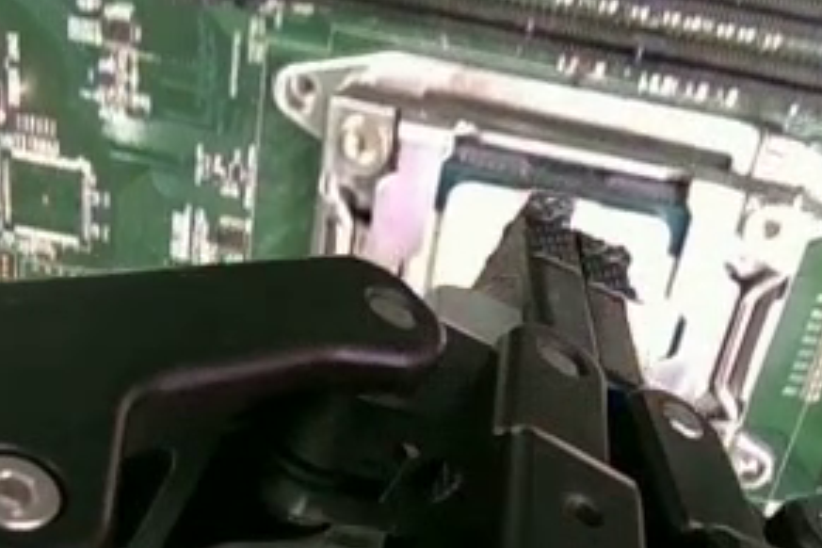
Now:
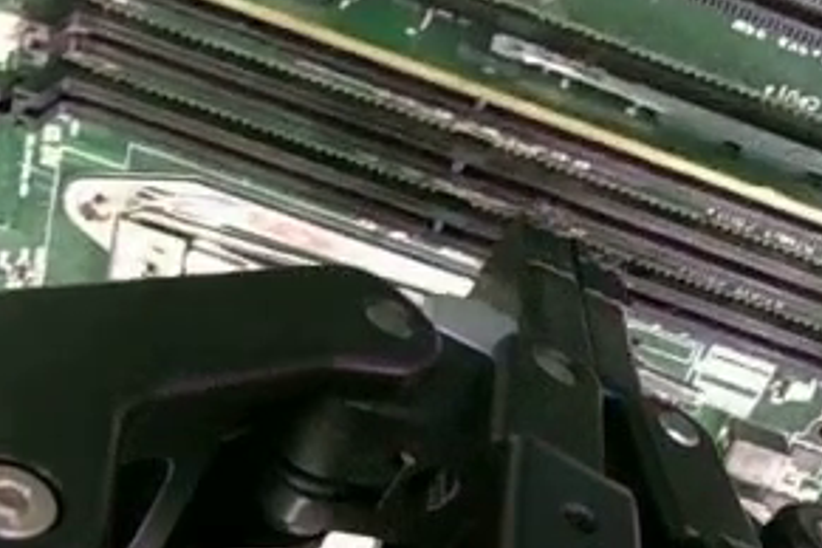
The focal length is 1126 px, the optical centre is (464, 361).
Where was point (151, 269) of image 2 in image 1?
[362, 146]
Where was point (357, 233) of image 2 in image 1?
[556, 77]
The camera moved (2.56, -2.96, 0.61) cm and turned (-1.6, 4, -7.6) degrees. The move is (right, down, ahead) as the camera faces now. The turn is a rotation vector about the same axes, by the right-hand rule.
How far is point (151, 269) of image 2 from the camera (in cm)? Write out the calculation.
In image 1: (362, 146)
Lens distortion: small
Without the rotation = (362, 146) rotated by (1.6, -4, 7.6) degrees = (313, 94)
Shift in y = 94 - 269 = -175 px
Pixels from centre = 94 - 361 = -267 px
Depth = (focal length * move down - pixels from centre * move ahead) / shift = (1126 * (-2.96) - (-267) * 0.61) / (-175) = (-3332.96 - (-162.87)) / (-175) = -3170.09 / (-175) = 18.1 cm
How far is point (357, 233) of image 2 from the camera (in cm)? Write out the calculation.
In image 1: (556, 77)
Lens distortion: small
Without the rotation = (556, 77) rotated by (1.6, -4, 7.6) degrees = (517, 54)
Shift in y = 54 - 233 = -179 px
Pixels from centre = 54 - 361 = -307 px
Depth = (focal length * move down - pixels from centre * move ahead) / shift = (1126 * (-2.96) - (-307) * 0.61) / (-179) = (-3332.96 - (-187.27)) / (-179) = -3145.69 / (-179) = 17.6 cm
